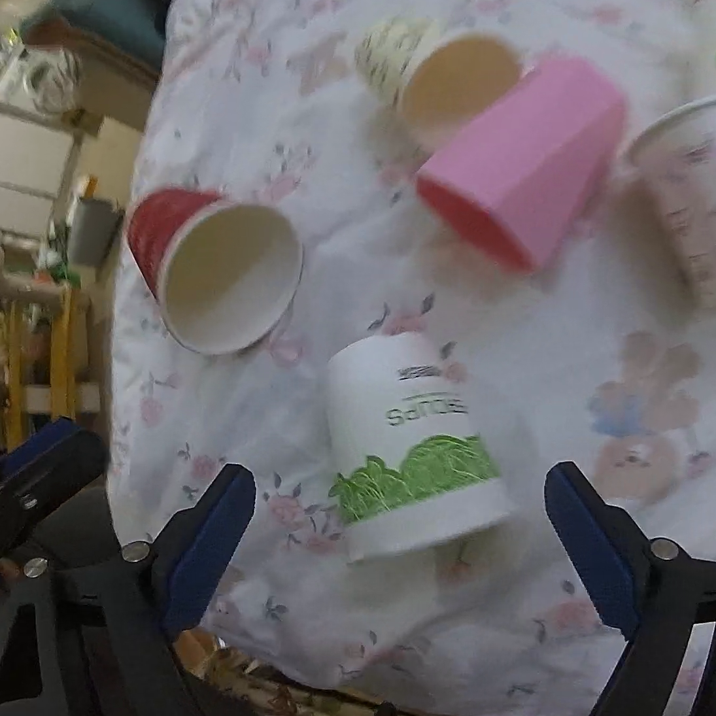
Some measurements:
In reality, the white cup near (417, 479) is 5.2 centimetres wide.
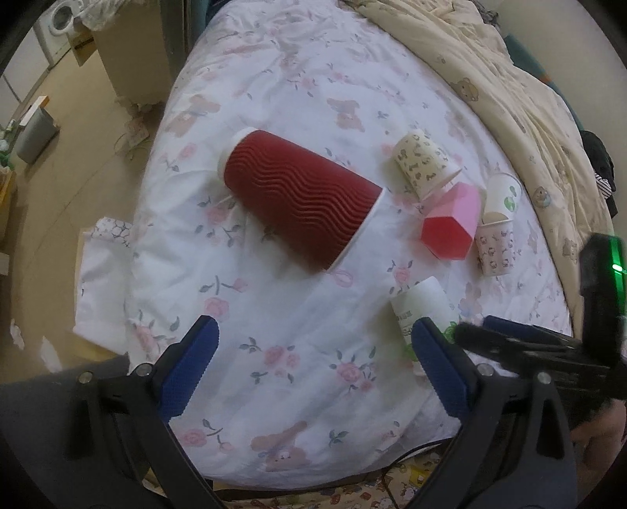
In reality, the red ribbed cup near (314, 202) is 6.9 centimetres wide.
